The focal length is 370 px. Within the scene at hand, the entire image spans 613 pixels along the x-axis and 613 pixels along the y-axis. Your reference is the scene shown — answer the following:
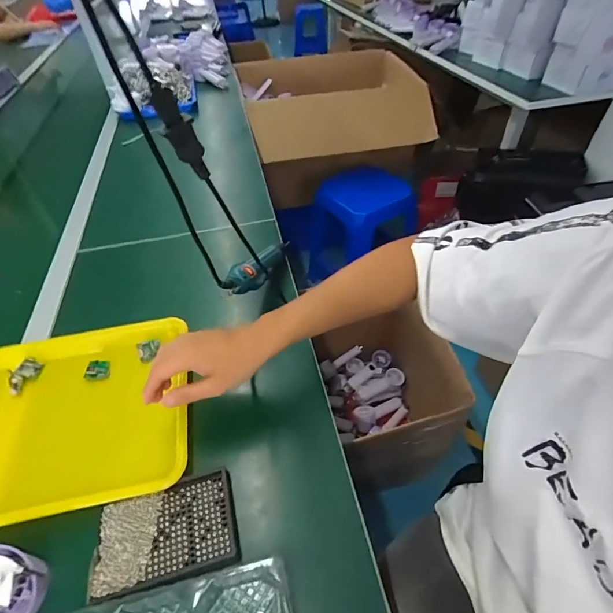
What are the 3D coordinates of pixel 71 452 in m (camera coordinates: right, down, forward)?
(-0.310, 0.192, 0.491)

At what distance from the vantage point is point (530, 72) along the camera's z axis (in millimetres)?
1235

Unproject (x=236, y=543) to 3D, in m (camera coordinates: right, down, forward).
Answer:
(-0.071, 0.240, 0.378)

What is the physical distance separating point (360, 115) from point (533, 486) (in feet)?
4.55

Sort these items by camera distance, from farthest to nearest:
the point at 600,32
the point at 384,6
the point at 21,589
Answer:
1. the point at 384,6
2. the point at 600,32
3. the point at 21,589

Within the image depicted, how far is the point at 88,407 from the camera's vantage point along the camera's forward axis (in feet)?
1.70

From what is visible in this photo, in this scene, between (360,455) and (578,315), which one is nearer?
(578,315)

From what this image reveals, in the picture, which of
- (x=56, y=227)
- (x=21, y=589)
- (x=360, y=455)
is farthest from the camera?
(x=56, y=227)

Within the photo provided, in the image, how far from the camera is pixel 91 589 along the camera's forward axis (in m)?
0.35

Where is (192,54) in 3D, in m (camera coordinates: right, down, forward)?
(-0.419, -0.928, 1.372)

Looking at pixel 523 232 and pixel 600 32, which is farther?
pixel 600 32

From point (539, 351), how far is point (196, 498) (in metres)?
0.36

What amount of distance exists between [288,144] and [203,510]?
4.476ft

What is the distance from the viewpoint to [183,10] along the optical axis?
1829 millimetres

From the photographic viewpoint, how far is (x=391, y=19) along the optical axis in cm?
169.7

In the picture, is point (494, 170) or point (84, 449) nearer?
point (84, 449)

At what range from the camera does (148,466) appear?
48.2 cm

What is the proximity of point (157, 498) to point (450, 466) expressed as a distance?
3.203 feet

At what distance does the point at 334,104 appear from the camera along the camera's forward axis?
1.30 m

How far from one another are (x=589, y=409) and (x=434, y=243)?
23.0cm

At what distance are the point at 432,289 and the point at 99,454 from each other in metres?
0.47

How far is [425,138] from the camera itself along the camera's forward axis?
163.9 centimetres

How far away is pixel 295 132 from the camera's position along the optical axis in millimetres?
1400
